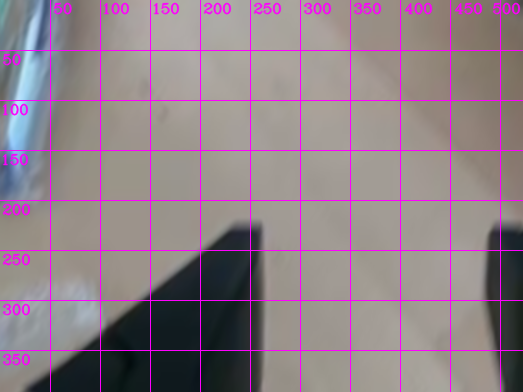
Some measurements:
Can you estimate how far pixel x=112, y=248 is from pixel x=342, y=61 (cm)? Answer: ~10.7 cm
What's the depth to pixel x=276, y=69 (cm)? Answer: ~31.0 cm
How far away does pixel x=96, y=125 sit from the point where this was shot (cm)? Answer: ~32.2 cm
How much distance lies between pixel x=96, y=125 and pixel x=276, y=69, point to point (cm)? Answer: ~7.3 cm
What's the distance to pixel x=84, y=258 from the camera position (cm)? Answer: ~29.3 cm
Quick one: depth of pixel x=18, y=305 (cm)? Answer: ~29.2 cm
